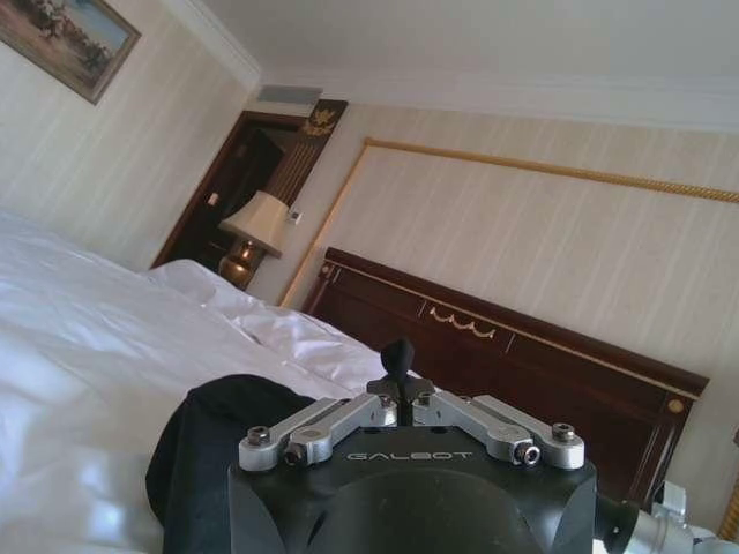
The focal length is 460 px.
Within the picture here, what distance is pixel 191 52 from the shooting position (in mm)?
3486

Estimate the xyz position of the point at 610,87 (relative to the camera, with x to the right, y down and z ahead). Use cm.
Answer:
(123.0, -102.4, 234.1)

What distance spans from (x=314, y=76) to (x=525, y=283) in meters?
2.47

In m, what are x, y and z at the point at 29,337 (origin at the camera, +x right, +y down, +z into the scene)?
(-0.283, 0.044, 0.372)

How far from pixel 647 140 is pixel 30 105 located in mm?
3555

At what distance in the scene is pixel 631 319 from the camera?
1.90 meters

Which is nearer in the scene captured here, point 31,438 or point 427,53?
point 31,438

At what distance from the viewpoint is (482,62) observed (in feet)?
8.79

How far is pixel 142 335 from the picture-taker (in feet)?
2.04

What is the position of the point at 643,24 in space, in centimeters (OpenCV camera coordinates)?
(119.6, -114.8, 199.3)

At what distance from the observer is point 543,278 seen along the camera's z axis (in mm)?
2143

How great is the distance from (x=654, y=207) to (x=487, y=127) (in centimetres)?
100.8

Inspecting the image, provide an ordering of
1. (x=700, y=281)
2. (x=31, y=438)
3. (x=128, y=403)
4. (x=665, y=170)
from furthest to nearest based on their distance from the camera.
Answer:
(x=665, y=170)
(x=700, y=281)
(x=128, y=403)
(x=31, y=438)

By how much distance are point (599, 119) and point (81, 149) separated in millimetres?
3276

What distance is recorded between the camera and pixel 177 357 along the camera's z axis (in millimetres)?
618

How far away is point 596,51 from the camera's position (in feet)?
7.32

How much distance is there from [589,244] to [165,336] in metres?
1.95

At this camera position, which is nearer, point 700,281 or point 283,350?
point 283,350

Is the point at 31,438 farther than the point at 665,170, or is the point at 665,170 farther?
the point at 665,170

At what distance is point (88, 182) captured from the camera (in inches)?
126.41

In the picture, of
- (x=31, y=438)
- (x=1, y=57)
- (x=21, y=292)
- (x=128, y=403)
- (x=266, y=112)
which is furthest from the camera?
(x=266, y=112)

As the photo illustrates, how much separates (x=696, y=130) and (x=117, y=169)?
141.42 inches

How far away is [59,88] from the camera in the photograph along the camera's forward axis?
2.93 m
